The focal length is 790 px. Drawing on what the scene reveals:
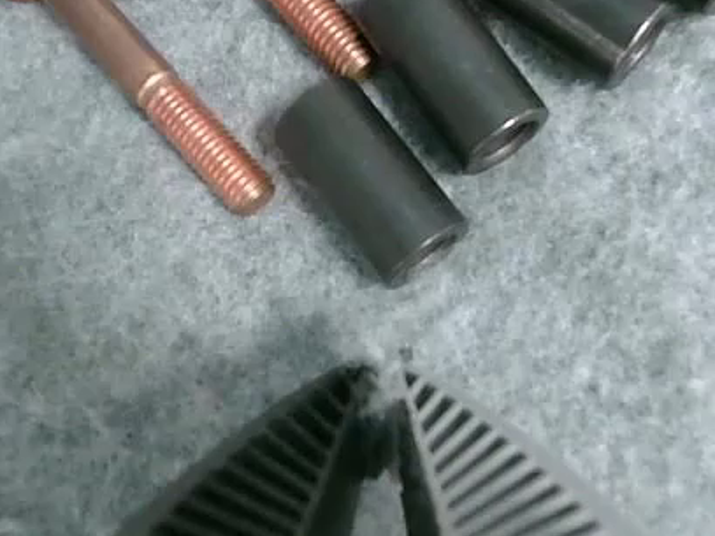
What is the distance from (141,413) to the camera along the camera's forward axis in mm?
148

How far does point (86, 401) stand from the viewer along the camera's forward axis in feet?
0.494

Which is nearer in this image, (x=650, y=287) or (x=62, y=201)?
(x=650, y=287)

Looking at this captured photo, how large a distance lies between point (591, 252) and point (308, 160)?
0.162 feet

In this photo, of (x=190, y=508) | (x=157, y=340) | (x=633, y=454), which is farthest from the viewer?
(x=157, y=340)

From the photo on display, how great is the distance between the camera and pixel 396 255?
4.86 inches

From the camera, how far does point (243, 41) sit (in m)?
0.148

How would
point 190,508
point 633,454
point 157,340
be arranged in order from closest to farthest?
1. point 190,508
2. point 633,454
3. point 157,340

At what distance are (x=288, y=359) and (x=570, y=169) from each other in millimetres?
59

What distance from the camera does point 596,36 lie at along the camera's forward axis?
0.119 metres

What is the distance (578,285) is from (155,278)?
76 mm

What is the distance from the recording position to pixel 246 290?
0.144 m

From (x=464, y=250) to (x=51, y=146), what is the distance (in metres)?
0.082

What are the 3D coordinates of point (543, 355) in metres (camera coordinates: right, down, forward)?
(0.031, 0.015, 0.131)

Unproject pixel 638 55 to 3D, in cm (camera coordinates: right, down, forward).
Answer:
(4.5, -3.4, 12.2)

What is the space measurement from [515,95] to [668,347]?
0.048 metres

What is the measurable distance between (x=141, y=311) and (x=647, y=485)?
93 mm

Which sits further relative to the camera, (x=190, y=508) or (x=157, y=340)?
(x=157, y=340)

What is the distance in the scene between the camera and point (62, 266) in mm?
154

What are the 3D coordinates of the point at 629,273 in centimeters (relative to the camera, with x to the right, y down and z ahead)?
(4.5, 0.1, 12.9)

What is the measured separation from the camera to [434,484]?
9.7cm

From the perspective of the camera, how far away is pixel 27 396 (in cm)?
15.4
